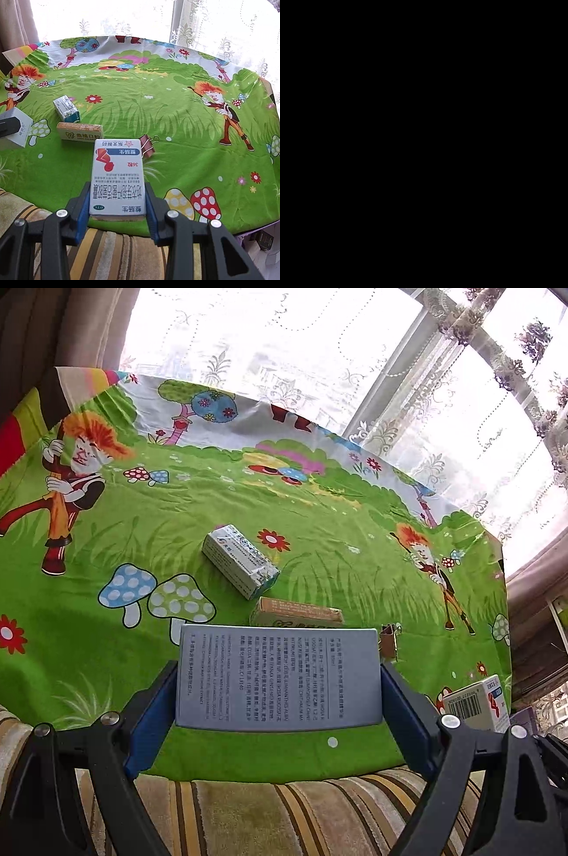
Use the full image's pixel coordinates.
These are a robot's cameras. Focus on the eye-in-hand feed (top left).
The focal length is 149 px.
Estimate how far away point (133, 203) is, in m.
0.099
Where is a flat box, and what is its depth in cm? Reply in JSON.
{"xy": [80, 134], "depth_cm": 23.9}
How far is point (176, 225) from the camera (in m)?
0.066
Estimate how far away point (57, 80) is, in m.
0.388
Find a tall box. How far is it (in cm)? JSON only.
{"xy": [117, 175], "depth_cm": 11.1}
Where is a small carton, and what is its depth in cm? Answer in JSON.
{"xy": [66, 108], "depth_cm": 27.0}
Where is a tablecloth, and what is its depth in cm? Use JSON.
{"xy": [164, 122], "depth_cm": 27.7}
